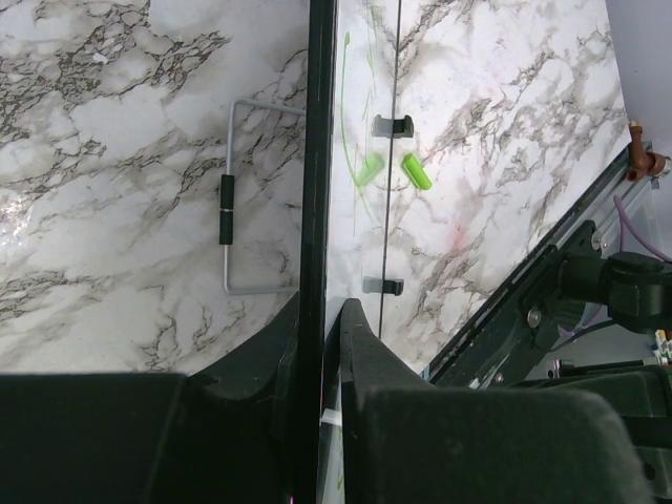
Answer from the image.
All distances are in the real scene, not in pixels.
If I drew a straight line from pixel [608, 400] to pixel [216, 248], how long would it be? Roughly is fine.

11 inches.

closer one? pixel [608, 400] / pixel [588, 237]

Pixel [608, 400].

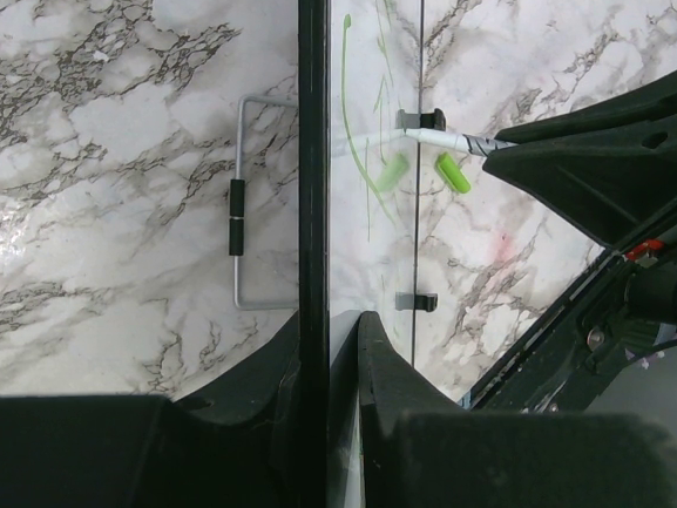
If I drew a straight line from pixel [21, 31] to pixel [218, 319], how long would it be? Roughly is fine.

8 inches.

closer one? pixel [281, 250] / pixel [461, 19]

Pixel [281, 250].

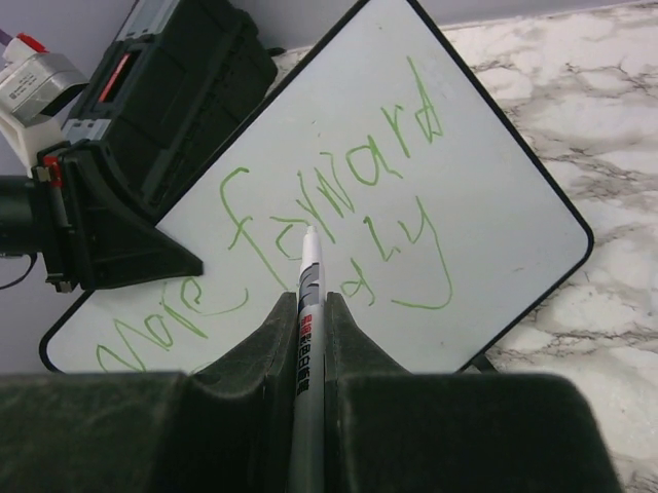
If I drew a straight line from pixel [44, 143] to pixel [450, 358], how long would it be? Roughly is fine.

15 inches.

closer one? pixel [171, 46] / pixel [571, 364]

Pixel [571, 364].

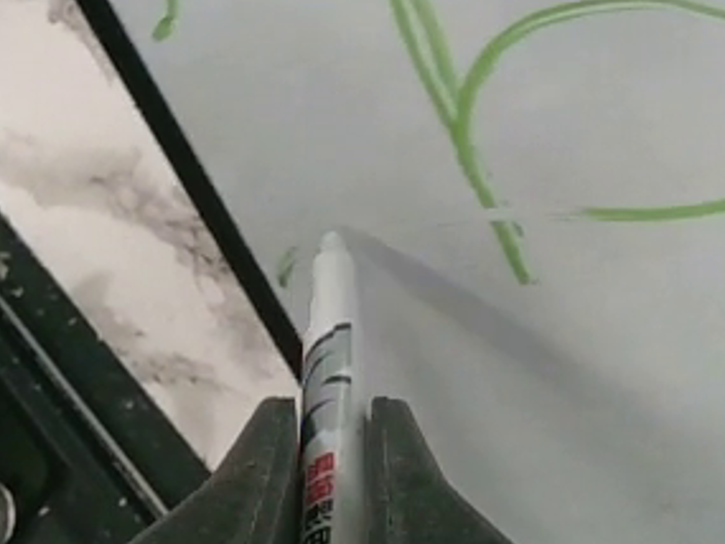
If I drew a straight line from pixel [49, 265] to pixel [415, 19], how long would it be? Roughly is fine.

11 inches.

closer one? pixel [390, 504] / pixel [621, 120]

Pixel [390, 504].

